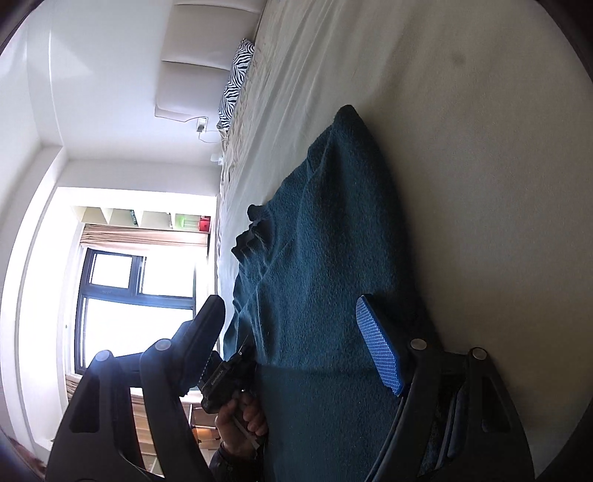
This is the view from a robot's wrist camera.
The z-distance from the camera to point (469, 256) is 0.09 m.
The estimated depth of point (164, 184) from the camera is 1.97 m.
The estimated distance from point (164, 184) to point (223, 147) is 0.96 m.
In this image, the depth of point (173, 266) is roughly 2.58 m.
